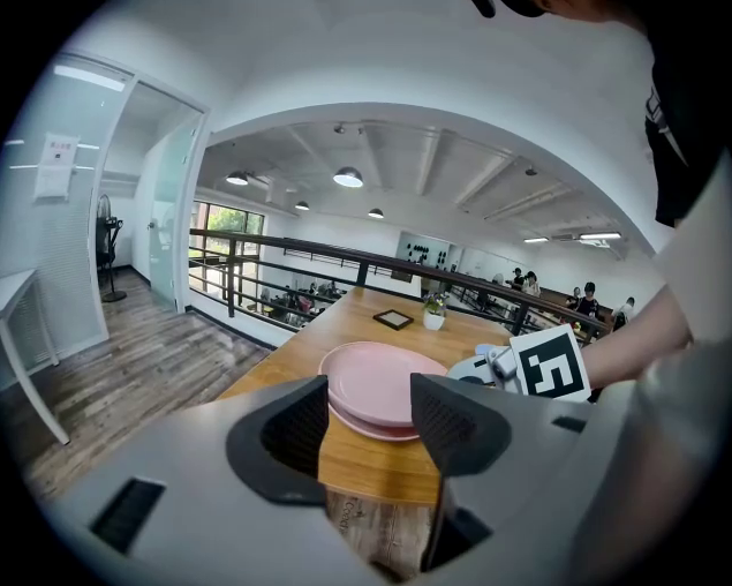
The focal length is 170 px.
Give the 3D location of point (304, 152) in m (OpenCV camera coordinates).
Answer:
(-1.558, -3.559, 3.581)

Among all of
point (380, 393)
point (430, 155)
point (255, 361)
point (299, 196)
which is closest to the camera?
point (380, 393)

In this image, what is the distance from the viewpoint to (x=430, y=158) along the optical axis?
337.3cm

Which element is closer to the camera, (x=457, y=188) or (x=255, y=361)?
(x=255, y=361)

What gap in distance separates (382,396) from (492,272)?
276.89 inches

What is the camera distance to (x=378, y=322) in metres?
0.64

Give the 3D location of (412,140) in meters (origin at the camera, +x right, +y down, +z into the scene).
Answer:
(0.989, -3.323, 2.983)

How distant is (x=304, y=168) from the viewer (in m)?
4.39

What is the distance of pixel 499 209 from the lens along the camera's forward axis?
14.086 ft

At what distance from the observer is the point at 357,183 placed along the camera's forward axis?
2.65 meters

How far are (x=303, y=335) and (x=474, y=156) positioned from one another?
15.200ft

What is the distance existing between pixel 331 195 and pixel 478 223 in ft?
17.38

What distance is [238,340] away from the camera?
1.43 metres

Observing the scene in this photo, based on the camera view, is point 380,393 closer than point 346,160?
Yes

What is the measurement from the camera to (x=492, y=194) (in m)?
3.80

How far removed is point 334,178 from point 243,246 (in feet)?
15.40

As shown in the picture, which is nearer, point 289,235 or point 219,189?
point 219,189

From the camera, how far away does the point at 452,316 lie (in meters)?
0.91

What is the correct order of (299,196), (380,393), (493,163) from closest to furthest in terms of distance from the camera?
(380,393) < (493,163) < (299,196)

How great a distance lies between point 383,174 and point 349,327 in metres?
5.61

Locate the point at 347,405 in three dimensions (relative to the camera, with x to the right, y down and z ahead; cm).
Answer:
(-2.7, 16.3, 22.6)

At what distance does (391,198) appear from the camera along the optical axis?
216.04 inches

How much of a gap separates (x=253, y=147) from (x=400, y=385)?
539.4 cm
